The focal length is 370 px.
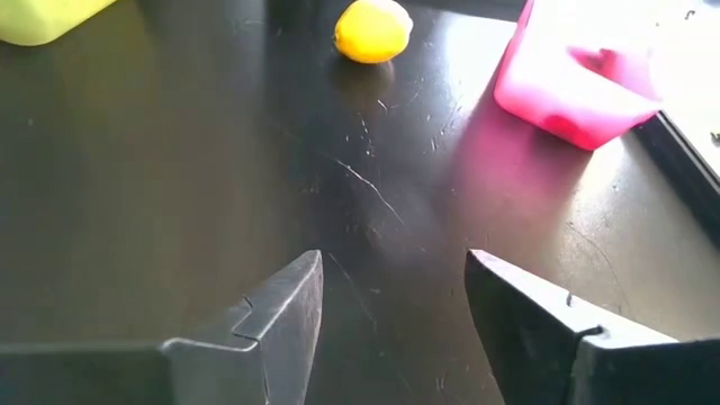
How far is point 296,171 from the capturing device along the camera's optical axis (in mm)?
243

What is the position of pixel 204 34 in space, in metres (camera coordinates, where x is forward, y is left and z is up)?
(0.295, 0.132, 0.138)

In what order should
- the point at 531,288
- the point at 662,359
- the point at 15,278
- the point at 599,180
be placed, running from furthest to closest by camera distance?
the point at 599,180 → the point at 15,278 → the point at 531,288 → the point at 662,359

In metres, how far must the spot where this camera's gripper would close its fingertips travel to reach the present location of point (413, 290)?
0.115

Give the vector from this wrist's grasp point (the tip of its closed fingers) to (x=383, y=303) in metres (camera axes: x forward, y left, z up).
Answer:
(0.100, 0.001, -0.039)

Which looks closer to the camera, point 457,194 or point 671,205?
point 457,194

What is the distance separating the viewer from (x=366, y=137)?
0.906 feet

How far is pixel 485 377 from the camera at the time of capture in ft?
0.658

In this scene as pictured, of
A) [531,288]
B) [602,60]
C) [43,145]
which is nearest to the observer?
[531,288]

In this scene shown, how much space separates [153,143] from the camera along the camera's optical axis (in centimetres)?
22.7

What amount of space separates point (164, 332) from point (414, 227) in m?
0.153

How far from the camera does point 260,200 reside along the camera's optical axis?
0.224 metres

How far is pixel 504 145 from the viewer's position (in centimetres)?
31.3

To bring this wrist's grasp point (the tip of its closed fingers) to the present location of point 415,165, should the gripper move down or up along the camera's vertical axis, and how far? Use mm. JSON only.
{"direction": "up", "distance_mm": 46}

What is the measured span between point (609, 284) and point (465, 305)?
12.1 centimetres

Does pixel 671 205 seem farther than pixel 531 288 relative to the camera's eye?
Yes

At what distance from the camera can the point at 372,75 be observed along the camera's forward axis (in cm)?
31.9

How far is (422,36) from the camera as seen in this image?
37.6cm

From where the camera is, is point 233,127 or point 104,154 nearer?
point 104,154

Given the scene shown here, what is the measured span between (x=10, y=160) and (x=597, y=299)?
37.0cm

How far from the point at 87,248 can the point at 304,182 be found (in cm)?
12.2

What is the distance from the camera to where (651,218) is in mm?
312

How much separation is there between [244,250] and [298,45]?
198 mm

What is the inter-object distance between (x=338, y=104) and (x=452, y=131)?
0.321ft

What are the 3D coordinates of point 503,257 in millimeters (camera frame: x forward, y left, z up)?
(248, -93, -37)

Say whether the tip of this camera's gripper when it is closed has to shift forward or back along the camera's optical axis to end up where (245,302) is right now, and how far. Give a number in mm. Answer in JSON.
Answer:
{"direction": "back", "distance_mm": 38}

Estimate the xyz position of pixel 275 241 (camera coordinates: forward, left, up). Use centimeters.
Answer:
(21.2, 5.3, -2.2)
